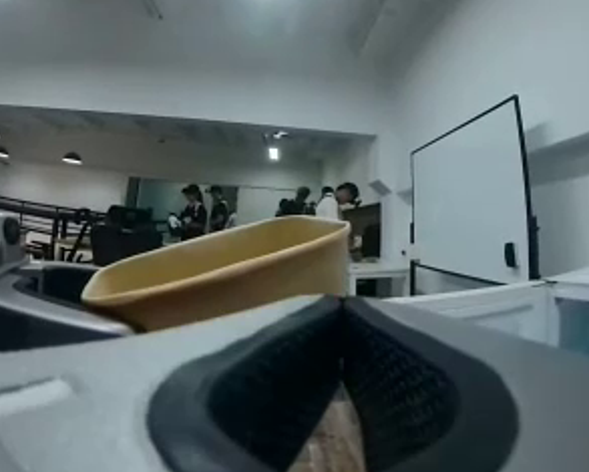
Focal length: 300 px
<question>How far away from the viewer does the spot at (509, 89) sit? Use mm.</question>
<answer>1279 mm</answer>
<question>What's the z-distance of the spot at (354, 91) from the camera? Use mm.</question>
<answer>3046 mm</answer>
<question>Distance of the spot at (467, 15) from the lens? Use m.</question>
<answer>1.523 m</answer>
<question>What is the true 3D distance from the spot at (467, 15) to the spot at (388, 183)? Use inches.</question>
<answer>71.5 in</answer>
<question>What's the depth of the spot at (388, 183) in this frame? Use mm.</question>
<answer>3029 mm</answer>
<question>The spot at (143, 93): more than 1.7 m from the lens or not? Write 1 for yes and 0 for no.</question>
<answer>1</answer>
